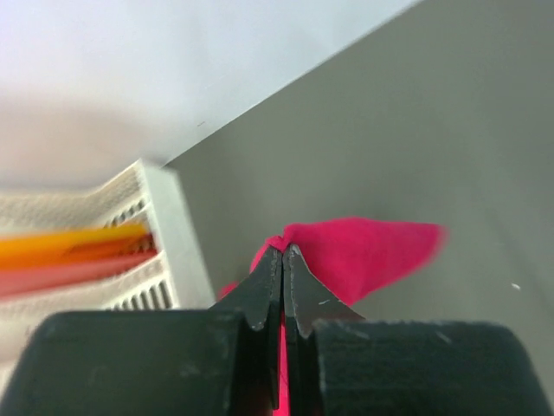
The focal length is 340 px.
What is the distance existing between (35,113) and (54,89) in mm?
45

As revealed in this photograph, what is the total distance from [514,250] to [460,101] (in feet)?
0.646

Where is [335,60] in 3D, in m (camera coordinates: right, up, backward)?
(0.083, 0.227, -0.516)

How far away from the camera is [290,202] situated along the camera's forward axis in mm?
517

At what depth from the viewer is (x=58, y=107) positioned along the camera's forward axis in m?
0.417

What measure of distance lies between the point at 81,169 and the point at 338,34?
452 millimetres

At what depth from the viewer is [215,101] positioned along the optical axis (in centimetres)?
52.3

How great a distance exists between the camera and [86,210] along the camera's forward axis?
0.596 meters

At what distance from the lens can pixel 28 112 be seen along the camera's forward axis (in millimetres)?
406

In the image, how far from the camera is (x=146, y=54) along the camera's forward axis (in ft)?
1.308

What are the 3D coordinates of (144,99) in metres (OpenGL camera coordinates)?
(-0.187, 0.150, -0.461)

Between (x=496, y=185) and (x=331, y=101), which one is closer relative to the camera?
(x=496, y=185)

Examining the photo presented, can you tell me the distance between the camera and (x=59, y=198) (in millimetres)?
540

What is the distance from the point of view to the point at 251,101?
0.556 m

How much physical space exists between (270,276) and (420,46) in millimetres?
481

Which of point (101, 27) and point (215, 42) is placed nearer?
point (101, 27)

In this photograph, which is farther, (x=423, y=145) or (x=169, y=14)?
(x=423, y=145)

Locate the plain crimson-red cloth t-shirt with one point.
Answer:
(359, 251)
